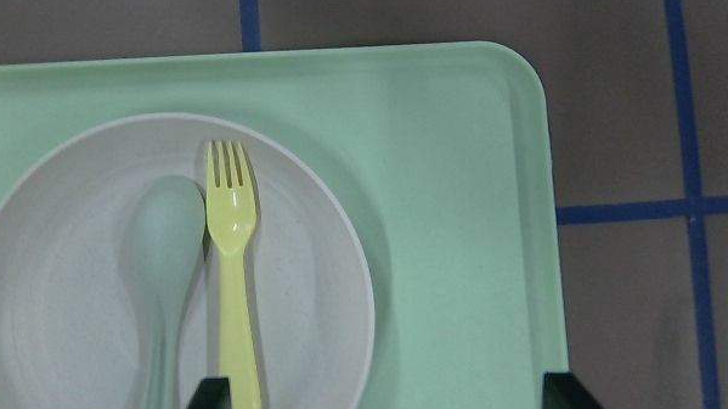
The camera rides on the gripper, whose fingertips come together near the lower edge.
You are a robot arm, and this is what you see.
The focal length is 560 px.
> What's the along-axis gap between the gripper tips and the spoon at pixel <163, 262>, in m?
0.120 metres
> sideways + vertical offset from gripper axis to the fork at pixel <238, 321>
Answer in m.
left 0.066 metres, then down 0.023 metres
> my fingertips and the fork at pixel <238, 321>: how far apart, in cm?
14.4 centimetres
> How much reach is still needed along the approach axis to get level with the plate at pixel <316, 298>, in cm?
13.8 centimetres
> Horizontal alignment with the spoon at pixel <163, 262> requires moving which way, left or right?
left
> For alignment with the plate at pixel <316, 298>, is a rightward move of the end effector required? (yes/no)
no
